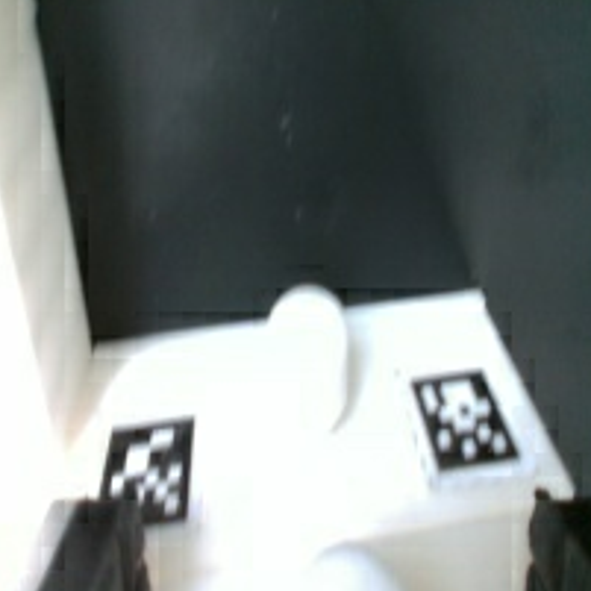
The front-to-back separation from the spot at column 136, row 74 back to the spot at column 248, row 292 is 20 millimeters.
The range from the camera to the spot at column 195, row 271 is 125 millimeters.
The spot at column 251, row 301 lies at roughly 129 millimeters from the camera.
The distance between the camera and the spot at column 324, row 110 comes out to 116 millimeters.
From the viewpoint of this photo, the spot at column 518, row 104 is 121 millimeters away.
